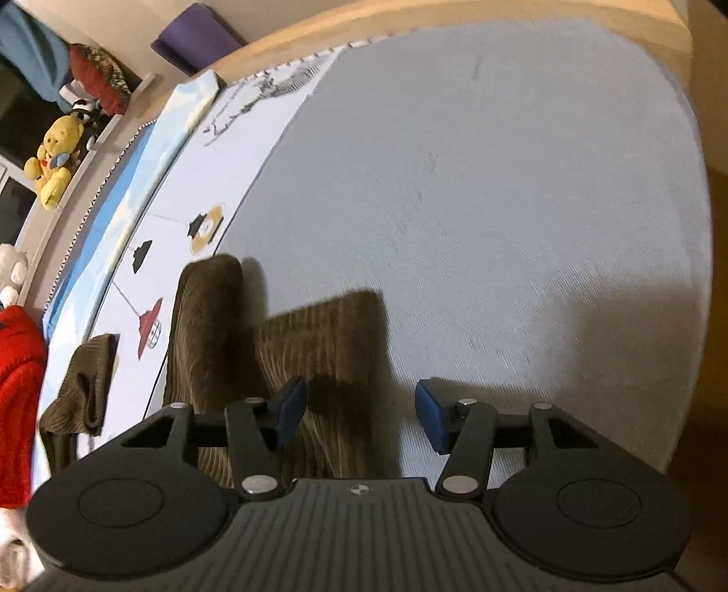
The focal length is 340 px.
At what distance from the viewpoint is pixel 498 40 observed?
0.233 metres

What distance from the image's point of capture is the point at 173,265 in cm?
37.9

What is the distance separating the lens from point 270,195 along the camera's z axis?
0.313 m

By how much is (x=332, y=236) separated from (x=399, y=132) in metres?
0.105

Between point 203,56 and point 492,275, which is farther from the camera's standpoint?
point 203,56

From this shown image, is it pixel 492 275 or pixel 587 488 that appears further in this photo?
pixel 492 275

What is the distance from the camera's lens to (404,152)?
241 millimetres

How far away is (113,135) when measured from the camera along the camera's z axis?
0.956 metres

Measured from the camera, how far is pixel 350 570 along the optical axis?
38 mm

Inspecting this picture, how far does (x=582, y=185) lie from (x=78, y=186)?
149.6cm

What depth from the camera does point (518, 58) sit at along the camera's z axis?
215mm

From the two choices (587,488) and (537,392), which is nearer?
(587,488)

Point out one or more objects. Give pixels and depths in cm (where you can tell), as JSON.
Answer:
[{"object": "pants", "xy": [318, 345]}, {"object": "corduroy", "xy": [86, 387], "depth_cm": 36.8}, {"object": "red garment", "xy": [17, 401]}, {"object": "grey sheet", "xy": [500, 181], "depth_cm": 19.0}, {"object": "yellow plush bear", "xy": [54, 159]}]

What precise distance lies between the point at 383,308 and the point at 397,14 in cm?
36.0

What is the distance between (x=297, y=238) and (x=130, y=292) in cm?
34.2

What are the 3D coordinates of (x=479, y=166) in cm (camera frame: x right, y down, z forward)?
(8.0, -9.2, 20.2)

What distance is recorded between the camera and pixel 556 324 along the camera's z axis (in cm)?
14.9

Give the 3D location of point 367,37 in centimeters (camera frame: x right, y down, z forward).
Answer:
(1.1, -35.0, 34.4)
